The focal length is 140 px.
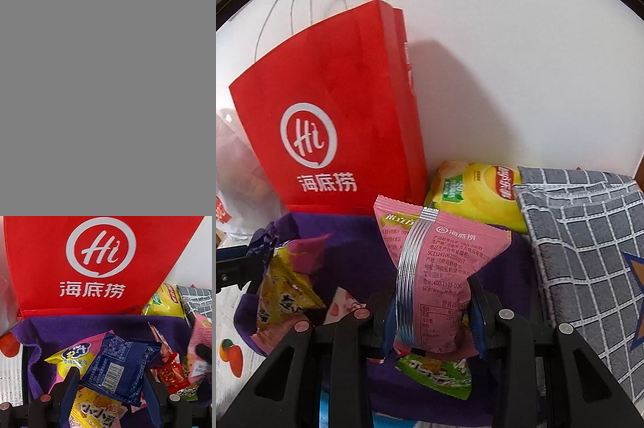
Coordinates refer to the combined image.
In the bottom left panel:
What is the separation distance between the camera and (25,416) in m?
0.058

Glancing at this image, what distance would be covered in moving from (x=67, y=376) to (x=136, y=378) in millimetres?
52

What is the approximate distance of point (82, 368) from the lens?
150mm

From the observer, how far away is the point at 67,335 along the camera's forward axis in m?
0.238

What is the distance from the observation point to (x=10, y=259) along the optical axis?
12.8 cm

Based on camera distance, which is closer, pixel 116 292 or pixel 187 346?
pixel 116 292

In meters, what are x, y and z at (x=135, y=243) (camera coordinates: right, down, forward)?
(0.035, -0.097, 0.155)

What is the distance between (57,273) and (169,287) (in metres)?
0.296

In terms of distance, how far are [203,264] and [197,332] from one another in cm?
34.1

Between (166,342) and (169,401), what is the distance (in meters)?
0.212

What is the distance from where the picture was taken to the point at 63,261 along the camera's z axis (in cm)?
15.7

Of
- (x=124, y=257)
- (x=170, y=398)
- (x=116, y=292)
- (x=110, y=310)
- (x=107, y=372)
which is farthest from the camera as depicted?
(x=110, y=310)

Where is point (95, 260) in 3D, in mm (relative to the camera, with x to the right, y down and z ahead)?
(-13, -76, 167)

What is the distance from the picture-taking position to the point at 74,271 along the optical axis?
173mm

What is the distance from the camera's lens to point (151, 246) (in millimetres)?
160

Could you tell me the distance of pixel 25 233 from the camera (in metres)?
0.112

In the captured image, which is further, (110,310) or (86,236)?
(110,310)
